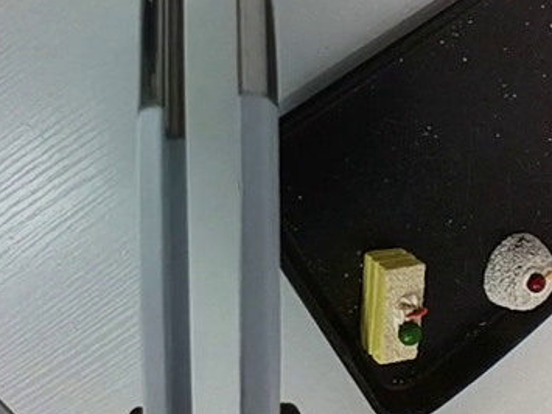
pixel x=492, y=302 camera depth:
38 cm
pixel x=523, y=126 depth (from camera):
35 cm
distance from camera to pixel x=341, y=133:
31 cm
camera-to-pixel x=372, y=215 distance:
33 cm
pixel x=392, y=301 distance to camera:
31 cm
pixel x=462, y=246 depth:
36 cm
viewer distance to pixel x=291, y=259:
31 cm
